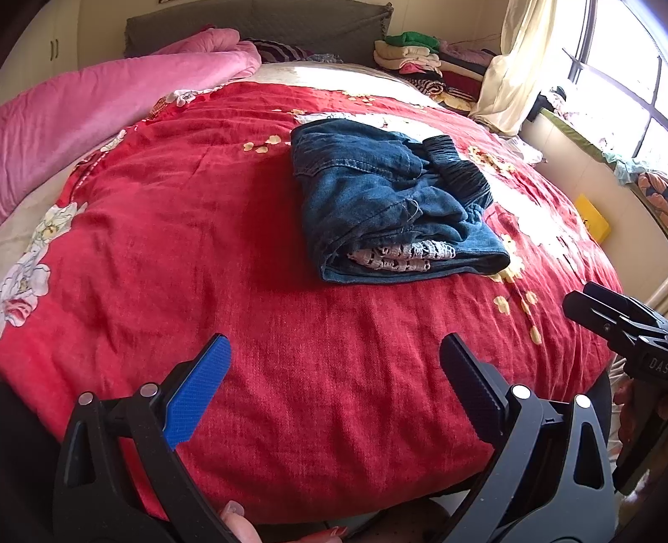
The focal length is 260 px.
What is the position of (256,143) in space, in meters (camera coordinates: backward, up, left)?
(-0.289, 0.162, 0.098)

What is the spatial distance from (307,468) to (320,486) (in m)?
0.014

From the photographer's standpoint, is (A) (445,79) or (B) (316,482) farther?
(A) (445,79)

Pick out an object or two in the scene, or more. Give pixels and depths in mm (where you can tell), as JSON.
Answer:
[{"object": "blue denim pants", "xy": [388, 199], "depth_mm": 146}, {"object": "red floral bedspread", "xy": [207, 233], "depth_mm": 184}, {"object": "pink quilt", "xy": [103, 95]}, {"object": "curtain", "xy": [519, 61]}]

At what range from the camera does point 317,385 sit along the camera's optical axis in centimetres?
13.3

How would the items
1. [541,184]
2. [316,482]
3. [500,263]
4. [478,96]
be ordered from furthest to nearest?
[478,96]
[541,184]
[500,263]
[316,482]

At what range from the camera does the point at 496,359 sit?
15.4cm

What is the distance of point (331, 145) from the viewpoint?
18.6 centimetres

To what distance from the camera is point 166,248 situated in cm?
16.6

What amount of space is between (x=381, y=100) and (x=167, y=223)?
0.603 m

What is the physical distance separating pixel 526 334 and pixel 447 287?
0.088m

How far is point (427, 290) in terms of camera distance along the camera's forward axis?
0.591 feet

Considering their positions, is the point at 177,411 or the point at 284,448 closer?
the point at 177,411

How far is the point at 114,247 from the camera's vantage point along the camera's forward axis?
15.2 centimetres

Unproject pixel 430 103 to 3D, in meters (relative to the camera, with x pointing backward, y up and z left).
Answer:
(-0.701, 0.571, -0.331)

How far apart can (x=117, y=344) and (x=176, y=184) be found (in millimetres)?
178

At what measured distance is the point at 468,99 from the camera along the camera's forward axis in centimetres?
133.2

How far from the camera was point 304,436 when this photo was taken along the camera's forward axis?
0.386ft
